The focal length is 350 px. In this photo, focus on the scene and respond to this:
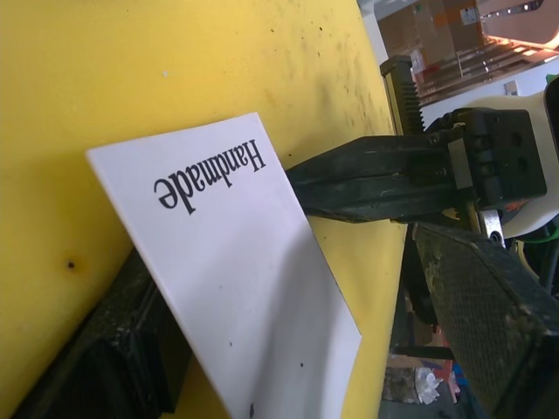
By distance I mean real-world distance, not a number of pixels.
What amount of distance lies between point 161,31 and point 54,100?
0.127ft

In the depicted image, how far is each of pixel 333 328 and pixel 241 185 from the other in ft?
0.168

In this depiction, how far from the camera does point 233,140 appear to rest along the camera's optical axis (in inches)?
3.32

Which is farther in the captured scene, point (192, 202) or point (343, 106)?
point (343, 106)

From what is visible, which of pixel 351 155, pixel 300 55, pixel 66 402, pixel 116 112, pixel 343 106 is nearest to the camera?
pixel 66 402

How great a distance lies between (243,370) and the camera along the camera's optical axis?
6.3 cm

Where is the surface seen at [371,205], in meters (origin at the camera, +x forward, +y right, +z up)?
(0.125, 0.034, 0.003)

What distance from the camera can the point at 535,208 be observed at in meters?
0.136

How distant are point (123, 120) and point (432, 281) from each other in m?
0.086

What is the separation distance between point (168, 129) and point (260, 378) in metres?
0.062

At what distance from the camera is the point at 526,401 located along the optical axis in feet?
0.203

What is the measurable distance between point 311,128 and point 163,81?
8.7 cm

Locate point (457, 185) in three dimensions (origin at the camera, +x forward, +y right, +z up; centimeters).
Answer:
(13.3, 6.9, 1.1)

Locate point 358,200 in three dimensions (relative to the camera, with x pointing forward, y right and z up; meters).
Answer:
(0.123, 0.028, 0.005)

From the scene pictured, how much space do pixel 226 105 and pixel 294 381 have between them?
80 millimetres

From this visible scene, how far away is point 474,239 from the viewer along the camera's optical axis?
0.254ft

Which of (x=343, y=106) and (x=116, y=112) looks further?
(x=343, y=106)

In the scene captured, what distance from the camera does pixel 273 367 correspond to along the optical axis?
7.1 cm

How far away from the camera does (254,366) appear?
6.6cm

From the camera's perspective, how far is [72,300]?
0.061 metres

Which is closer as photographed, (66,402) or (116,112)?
(66,402)

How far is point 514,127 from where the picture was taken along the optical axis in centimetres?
12.7

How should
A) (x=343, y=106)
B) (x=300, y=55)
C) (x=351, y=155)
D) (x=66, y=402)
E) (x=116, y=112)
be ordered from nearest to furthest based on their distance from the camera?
(x=66, y=402), (x=116, y=112), (x=351, y=155), (x=300, y=55), (x=343, y=106)
